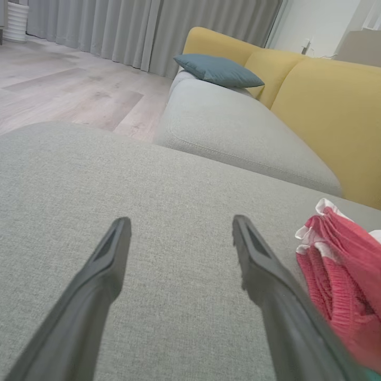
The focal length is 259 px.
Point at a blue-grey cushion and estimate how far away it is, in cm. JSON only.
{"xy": [219, 70], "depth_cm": 163.1}
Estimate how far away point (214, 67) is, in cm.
163.1
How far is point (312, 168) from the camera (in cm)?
74.4
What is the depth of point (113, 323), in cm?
19.0
